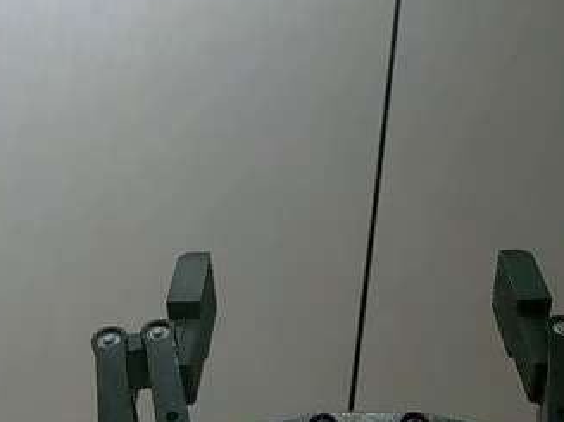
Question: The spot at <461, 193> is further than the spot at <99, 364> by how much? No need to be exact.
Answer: In this image, the spot at <461, 193> is behind the spot at <99, 364> by roughly 0.35 m.

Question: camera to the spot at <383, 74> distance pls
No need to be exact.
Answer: From where the picture was taken, the spot at <383, 74> is about 0.49 m away.

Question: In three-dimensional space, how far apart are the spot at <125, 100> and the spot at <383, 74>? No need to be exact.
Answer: The vector from the spot at <125, 100> to the spot at <383, 74> has a length of 0.19 m.

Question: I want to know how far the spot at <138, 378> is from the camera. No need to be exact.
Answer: The camera sees the spot at <138, 378> at a depth of 0.15 m.

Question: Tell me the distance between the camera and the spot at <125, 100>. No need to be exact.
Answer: The distance between the camera and the spot at <125, 100> comes out to 0.45 m.

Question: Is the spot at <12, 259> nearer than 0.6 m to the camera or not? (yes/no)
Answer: Yes

